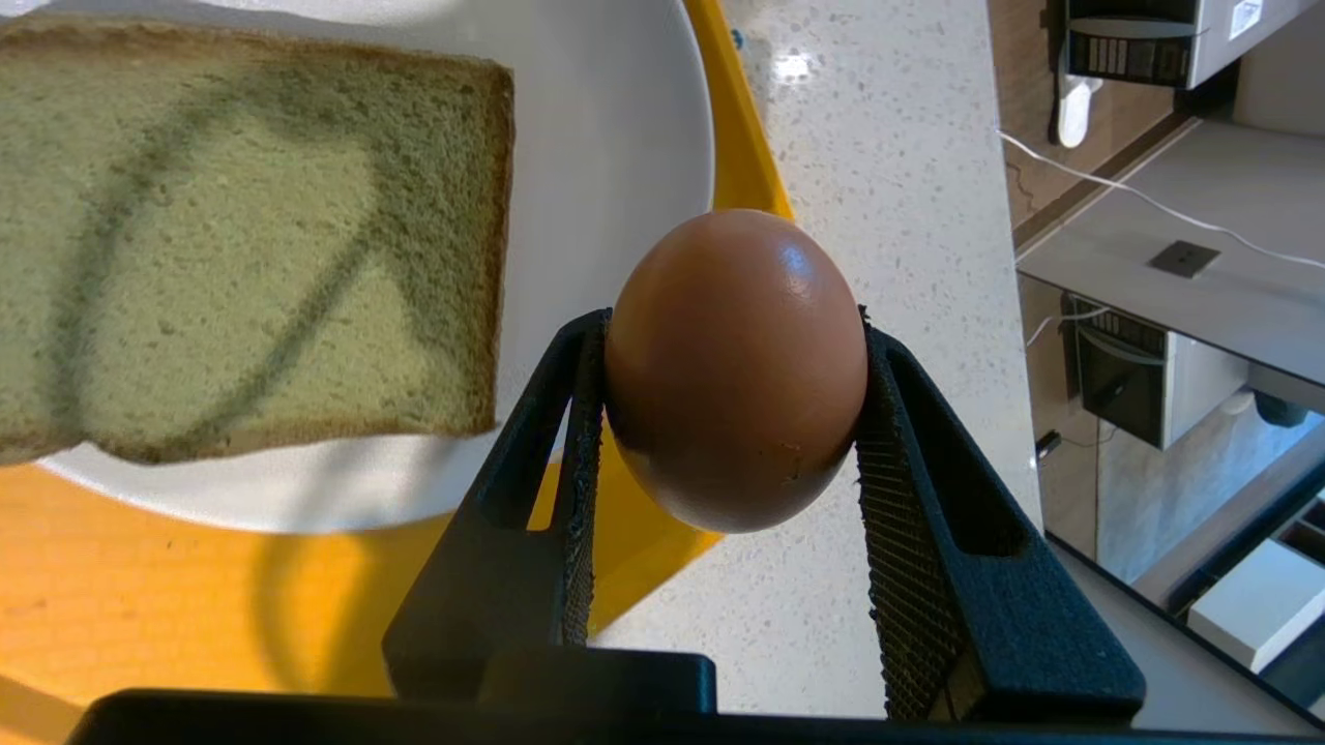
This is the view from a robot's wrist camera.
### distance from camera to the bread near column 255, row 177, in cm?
14.9 cm.

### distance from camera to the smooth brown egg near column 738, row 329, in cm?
9.5 cm.

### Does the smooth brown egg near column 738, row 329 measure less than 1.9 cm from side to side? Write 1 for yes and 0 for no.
0

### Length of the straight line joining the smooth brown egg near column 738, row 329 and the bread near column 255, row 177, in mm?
123 mm.

